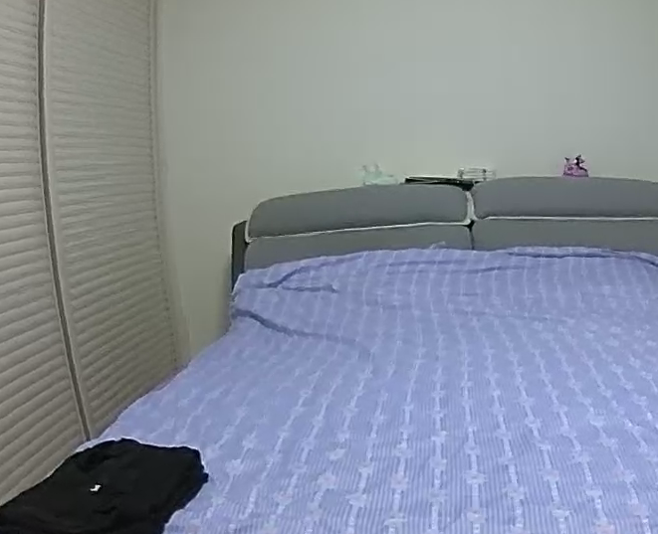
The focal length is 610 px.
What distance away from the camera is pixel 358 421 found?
997 mm

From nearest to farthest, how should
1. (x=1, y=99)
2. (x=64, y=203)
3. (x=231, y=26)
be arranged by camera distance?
(x=1, y=99) < (x=64, y=203) < (x=231, y=26)

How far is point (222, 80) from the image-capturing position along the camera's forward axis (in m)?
2.67

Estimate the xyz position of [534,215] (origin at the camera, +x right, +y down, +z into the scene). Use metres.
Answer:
(0.773, -0.217, 2.262)

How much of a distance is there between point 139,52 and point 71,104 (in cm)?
63.5

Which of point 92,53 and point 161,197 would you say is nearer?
point 92,53

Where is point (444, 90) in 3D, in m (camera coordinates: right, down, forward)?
(0.460, -0.761, 2.502)

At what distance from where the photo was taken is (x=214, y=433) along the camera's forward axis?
1016 millimetres

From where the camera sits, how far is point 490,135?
2492 millimetres

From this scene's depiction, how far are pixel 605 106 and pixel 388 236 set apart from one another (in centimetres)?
110.1

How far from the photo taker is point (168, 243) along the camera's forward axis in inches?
110.49

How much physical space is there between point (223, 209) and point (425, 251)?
1058 millimetres

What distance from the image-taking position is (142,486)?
77.1 cm

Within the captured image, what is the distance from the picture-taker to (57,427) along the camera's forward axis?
5.918 feet

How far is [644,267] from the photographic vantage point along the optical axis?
195.7cm

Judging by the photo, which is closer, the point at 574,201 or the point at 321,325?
the point at 321,325

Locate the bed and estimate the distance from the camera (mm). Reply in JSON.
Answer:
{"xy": [483, 445], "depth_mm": 854}

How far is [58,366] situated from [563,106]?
2178mm
